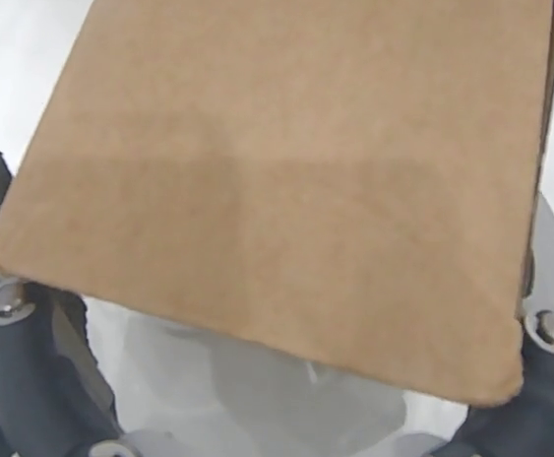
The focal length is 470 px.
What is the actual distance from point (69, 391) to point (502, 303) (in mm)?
66

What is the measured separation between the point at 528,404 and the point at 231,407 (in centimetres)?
9.4

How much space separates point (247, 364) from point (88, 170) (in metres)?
0.09

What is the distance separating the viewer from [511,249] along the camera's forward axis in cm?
7.1

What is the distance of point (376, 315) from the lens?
69 millimetres

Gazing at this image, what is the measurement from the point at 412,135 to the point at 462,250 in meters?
0.02

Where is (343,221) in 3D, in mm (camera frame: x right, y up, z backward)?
(10, 1, -72)

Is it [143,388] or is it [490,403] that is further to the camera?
[143,388]

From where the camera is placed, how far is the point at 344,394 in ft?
0.48

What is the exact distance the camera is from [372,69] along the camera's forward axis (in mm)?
76

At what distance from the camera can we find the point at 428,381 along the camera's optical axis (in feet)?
0.22

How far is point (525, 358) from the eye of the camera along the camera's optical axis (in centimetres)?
7.9

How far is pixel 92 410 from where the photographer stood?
0.249ft

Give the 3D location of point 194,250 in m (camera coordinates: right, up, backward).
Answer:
(-0.012, -0.003, -0.071)

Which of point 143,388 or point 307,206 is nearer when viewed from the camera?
point 307,206

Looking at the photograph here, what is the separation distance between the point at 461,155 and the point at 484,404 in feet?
0.12

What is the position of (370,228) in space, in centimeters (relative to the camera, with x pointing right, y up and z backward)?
(1.4, 0.0, -7.2)

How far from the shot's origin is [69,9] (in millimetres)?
166

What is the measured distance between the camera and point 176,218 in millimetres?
72

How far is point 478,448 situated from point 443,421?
0.09 m

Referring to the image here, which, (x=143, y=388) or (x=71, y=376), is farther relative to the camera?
(x=143, y=388)
